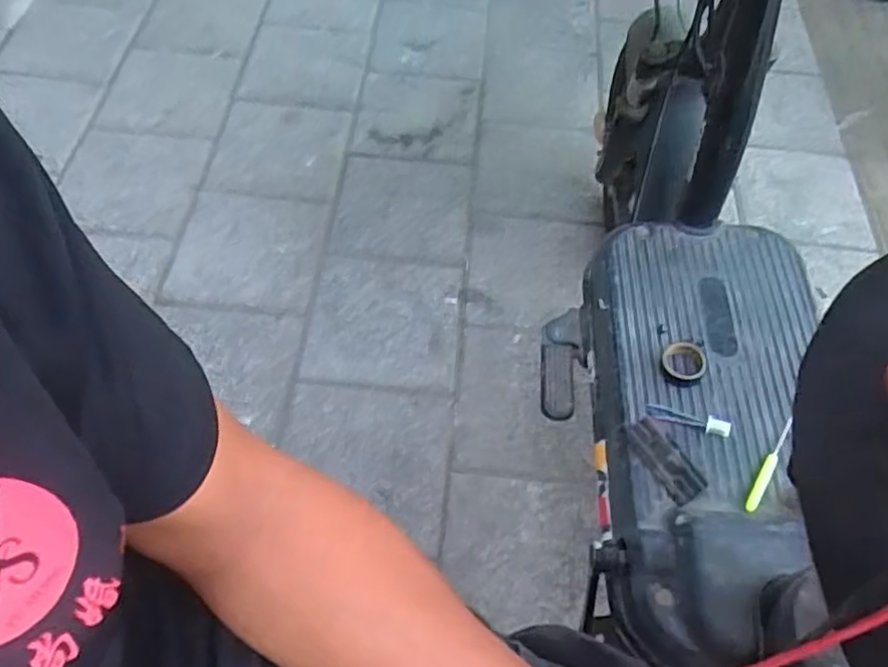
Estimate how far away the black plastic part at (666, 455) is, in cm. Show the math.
Endpoints: (633, 423), (695, 498)
Real span ≈ 8.7 cm
Apparent span = sqrt((695 - 633)^2 + (498 - 423)^2) = 97 px
Focal length ≈ 680 px
Depth = focal length * real span / apparent span = 680 * 8.7 / 97 = 61.0 cm
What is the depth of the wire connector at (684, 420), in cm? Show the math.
Endpoints: (645, 410), (731, 430)
Real span ≈ 8.3 cm
Apparent span = sqrt((731 - 645)^2 + (430 - 410)^2) = 88 px
Depth = focal length * real span / apparent span = 680 * 8.3 / 88 = 64.1 cm
